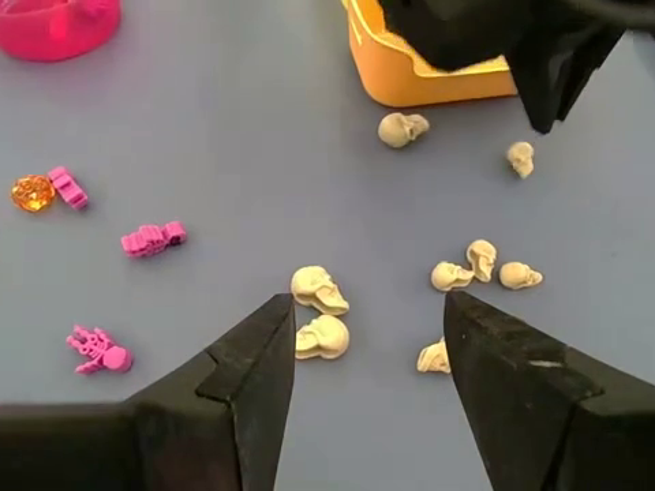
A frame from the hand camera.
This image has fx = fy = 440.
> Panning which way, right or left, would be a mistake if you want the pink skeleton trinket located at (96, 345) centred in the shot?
right
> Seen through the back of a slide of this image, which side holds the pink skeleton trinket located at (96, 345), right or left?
right
